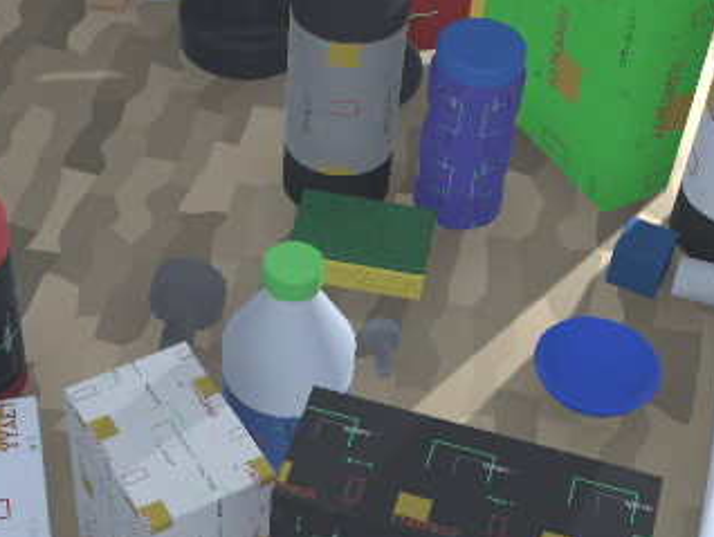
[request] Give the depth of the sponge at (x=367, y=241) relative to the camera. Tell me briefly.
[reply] From the viewpoint of this photo, the sponge at (x=367, y=241) is 1003 mm away.
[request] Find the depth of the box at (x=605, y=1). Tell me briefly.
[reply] In camera coordinates, the box at (x=605, y=1) has a depth of 1000 mm.
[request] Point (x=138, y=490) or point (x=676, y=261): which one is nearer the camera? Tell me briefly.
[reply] From the camera's viewpoint, the closer of point (x=138, y=490) and point (x=676, y=261) is point (x=138, y=490).
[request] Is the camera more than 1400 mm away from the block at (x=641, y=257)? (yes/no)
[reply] no
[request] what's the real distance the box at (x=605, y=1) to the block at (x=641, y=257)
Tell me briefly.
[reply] The Euclidean distance from the box at (x=605, y=1) to the block at (x=641, y=257) measures 168 mm.
